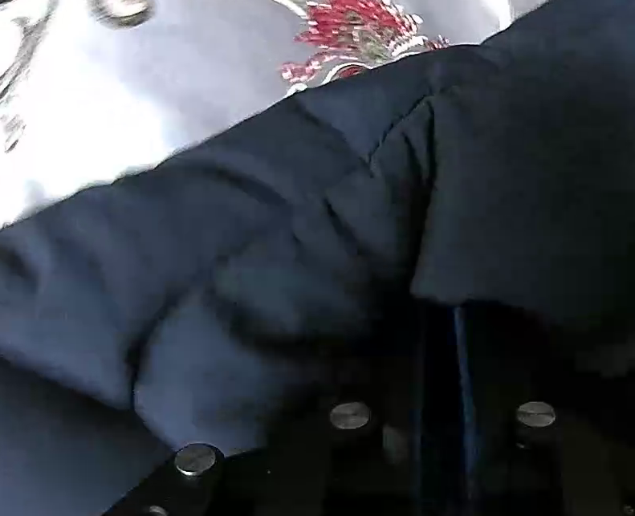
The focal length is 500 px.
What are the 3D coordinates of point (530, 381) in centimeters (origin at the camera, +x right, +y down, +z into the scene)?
(3.7, 2.3, 8.1)

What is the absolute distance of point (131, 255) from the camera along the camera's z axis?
11.2cm

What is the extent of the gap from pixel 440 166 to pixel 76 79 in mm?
103

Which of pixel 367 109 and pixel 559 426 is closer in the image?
pixel 559 426

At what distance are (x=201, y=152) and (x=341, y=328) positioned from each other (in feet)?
0.179

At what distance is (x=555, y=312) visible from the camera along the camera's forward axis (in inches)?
4.42

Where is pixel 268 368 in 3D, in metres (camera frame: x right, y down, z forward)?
(-0.011, 0.024, 0.107)

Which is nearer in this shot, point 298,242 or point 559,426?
point 559,426

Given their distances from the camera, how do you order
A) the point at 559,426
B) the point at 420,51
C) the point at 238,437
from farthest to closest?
the point at 420,51 → the point at 238,437 → the point at 559,426

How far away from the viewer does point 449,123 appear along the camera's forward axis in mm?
120

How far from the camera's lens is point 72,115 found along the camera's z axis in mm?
120

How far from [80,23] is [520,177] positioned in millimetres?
133

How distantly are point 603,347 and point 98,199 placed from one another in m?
0.134

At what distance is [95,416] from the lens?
109mm

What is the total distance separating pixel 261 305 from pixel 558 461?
2.81 inches

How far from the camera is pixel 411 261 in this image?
0.117 metres

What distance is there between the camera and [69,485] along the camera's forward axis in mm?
100

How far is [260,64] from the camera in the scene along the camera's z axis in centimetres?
12.8

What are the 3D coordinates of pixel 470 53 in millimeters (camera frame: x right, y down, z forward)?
(44, -60, 131)

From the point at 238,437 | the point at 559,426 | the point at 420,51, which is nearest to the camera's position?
the point at 559,426

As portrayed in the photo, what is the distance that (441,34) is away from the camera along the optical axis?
14.6cm

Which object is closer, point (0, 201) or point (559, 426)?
point (559, 426)

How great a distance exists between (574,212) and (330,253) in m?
0.064
